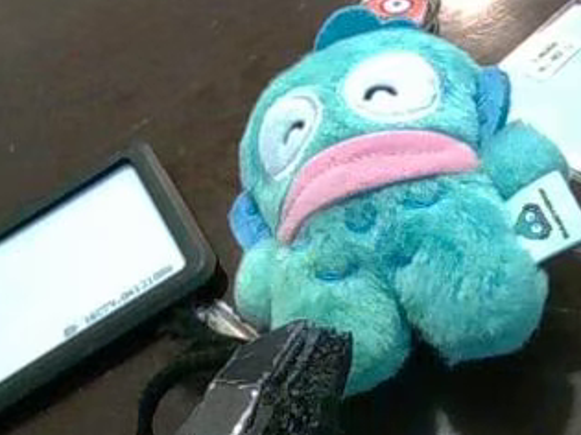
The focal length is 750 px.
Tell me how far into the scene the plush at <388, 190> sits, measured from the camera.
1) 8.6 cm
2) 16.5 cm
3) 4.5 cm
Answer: 2)
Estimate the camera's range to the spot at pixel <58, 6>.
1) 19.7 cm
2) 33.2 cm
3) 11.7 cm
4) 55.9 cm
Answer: 2)
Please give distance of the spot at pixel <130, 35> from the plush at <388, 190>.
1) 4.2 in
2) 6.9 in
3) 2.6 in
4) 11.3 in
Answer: 2)
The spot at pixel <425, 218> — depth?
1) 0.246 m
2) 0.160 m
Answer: 2)
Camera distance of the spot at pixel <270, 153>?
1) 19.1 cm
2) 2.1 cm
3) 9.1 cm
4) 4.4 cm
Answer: 1)
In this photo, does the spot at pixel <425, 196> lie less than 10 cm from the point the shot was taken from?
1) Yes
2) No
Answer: 2)
